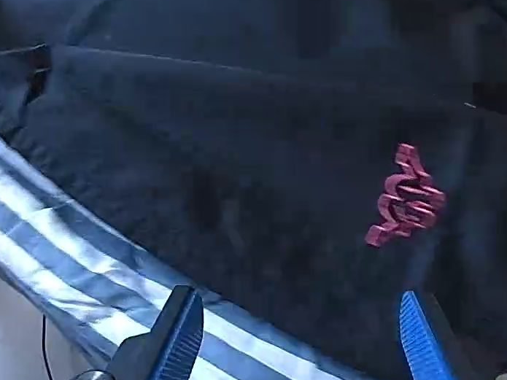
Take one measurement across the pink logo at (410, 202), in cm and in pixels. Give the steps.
True size ≈ 2.4 cm
Edge pixels: (381, 192), (439, 213)
Apparent size = √((439 − 381)² + (213 − 192)²) = 62 px
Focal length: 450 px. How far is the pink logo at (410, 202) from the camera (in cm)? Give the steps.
Depth = focal length × true size / apparent size = 450 × 2.4 / 62 = 17.4 cm
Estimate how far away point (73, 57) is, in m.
0.188
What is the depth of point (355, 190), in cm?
16.8
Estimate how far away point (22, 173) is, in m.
0.160
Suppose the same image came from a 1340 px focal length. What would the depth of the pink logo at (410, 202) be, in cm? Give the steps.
Depth = focal length × true size / apparent size = 1340 × 2.4 / 62 = 51.9 cm
